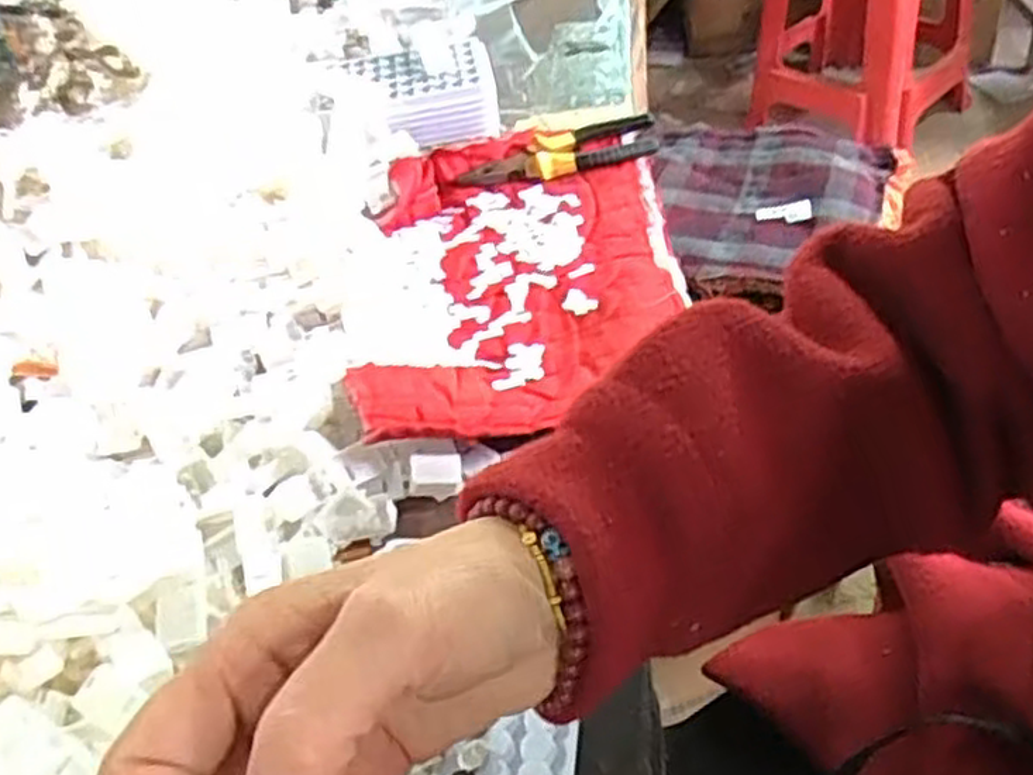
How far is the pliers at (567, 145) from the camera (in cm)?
67.8
